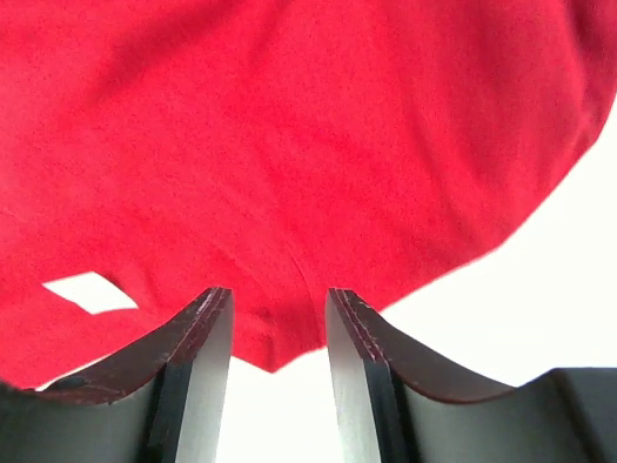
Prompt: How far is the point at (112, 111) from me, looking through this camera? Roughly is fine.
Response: ~18cm

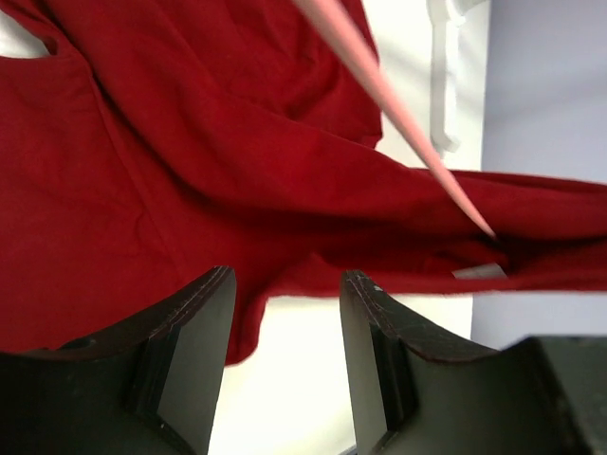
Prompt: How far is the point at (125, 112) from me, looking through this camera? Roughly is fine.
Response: ~21cm

